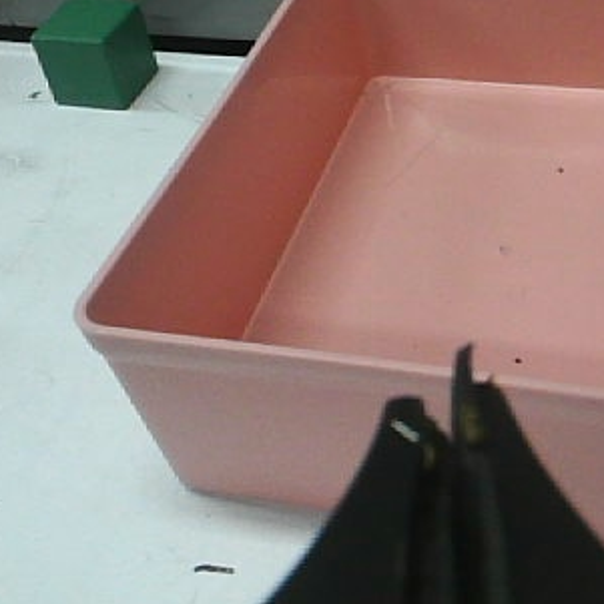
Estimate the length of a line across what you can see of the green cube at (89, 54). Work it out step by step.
Real span ~ 6.8 cm
Edges: (37, 54), (153, 54)
Span in pixels = 153 - 37 = 116 px
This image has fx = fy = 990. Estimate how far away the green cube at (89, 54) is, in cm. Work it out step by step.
Distance from the camera = focal length * real span / span in pixels = 990 * 6.8 / 116 = 58.0 cm
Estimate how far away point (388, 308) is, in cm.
46.3
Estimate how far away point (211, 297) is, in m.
0.426
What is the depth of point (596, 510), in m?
0.339
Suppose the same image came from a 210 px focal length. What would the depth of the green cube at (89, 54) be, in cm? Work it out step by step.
Distance from the camera = focal length * real span / span in pixels = 210 * 6.8 / 116 = 12.3 cm
